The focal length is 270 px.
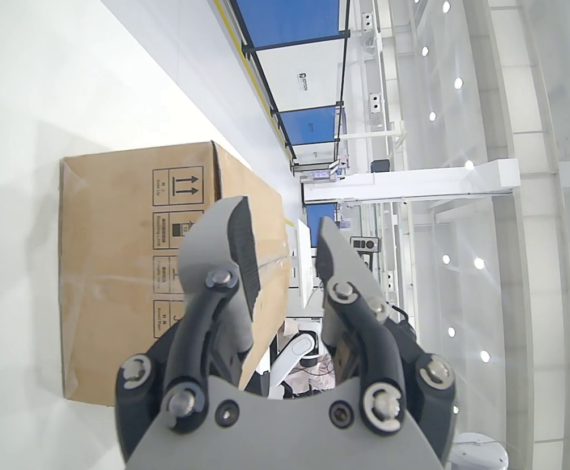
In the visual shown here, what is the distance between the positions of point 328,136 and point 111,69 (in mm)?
4959

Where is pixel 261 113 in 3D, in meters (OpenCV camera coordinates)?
(-0.312, -1.664, 3.602)

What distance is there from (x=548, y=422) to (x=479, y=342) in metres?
1.55

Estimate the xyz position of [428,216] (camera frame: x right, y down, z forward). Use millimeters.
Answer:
(3316, -433, 6200)

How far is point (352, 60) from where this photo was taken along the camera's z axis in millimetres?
5449

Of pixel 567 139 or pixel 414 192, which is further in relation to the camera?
pixel 414 192

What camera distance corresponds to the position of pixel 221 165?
0.24 meters

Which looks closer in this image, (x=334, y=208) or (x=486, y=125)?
(x=486, y=125)

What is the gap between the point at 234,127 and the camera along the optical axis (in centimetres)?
261.1

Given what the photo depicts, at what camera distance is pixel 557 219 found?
3.92 m

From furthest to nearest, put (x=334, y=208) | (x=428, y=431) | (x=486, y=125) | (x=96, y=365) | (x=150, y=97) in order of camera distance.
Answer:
(x=334, y=208) > (x=486, y=125) > (x=150, y=97) > (x=96, y=365) > (x=428, y=431)

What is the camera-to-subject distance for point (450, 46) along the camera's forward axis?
4783 millimetres

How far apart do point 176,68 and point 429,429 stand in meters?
1.98

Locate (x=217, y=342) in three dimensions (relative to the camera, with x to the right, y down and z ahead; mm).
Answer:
(-20, 33, 83)

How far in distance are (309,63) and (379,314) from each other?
364.5 centimetres

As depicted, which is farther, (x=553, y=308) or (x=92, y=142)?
(x=553, y=308)

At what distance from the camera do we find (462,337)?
544.6 cm

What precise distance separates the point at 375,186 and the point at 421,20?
3.69m

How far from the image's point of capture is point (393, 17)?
17.881 feet

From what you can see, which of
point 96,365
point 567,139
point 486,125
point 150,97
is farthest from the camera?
point 486,125

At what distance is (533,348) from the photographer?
3.99m

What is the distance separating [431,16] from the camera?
16.505 feet

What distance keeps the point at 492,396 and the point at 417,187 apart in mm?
4090
